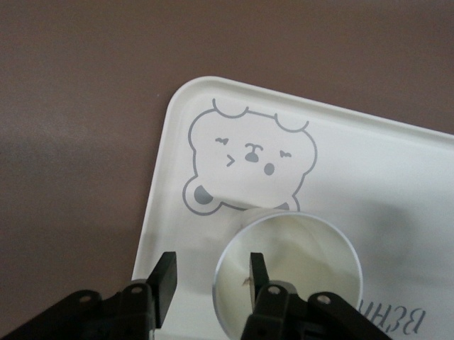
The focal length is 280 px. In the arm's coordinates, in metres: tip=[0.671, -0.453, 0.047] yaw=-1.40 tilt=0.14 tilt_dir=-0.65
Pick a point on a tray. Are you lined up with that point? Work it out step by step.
Tray: at (398, 183)
Going straight down, the gripper lands at: (212, 276)
Error right in the image ~ 0.159 m
Error up in the image ~ 0.051 m
Image right, in the arm's axes = (cos(yaw), sin(yaw)) = (cos(-1.40), sin(-1.40)) = (0.170, -0.985)
Image up, in the arm's axes = (-sin(yaw), cos(yaw)) = (0.985, 0.170)
Move = error right * image right + error up * image up = 0.159 * (0.170, -0.985) + 0.051 * (0.985, 0.170) = (0.077, -0.148) m
Target = tip + move = (0.671, -0.453) + (0.077, -0.148) = (0.748, -0.601) m
Distance to move = sqrt(0.077**2 + (-0.148)**2) = 0.167 m
Lined up (within 0.02 m)? 0.167 >= 0.02, so no
